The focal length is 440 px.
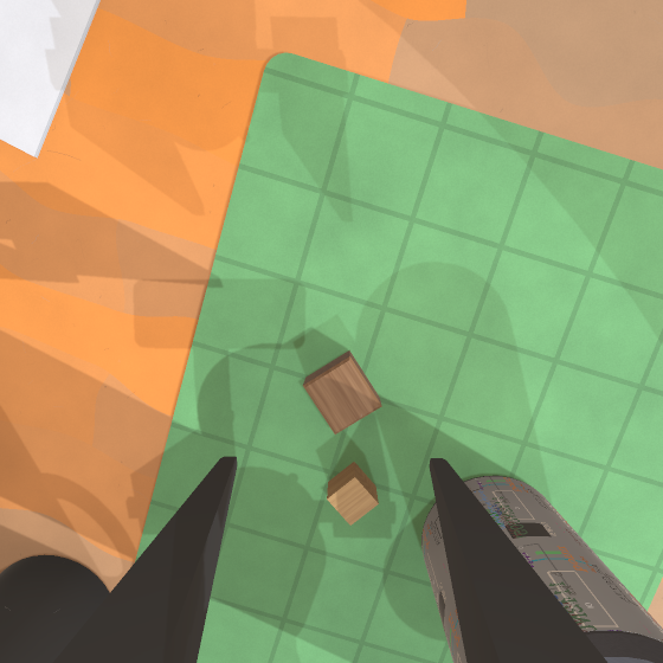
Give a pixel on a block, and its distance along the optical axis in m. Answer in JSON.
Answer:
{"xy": [342, 392], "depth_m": 0.212}

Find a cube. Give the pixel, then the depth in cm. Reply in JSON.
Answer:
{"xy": [352, 493], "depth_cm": 21.9}

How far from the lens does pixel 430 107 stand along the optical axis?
0.212 m

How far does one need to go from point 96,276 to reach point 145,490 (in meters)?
0.119

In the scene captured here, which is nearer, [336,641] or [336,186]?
[336,186]

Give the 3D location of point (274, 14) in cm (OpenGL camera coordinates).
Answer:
(-2.7, 15.1, -21.0)

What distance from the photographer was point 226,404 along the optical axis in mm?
234

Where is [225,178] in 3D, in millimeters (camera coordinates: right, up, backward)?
(-53, 77, -220)

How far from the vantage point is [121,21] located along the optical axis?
0.212 meters

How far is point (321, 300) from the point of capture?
0.225m

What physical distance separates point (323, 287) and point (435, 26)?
0.439ft

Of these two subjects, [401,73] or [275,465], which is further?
[275,465]

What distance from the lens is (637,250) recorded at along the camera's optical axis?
0.716ft

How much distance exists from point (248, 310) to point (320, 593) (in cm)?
16.4

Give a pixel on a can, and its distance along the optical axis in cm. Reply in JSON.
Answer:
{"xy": [557, 567], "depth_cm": 15.9}

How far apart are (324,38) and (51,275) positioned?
182 millimetres

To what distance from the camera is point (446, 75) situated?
21.1cm

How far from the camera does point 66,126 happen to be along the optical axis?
0.718 ft

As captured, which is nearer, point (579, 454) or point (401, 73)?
point (401, 73)

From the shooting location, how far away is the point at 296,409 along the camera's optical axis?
23.4cm
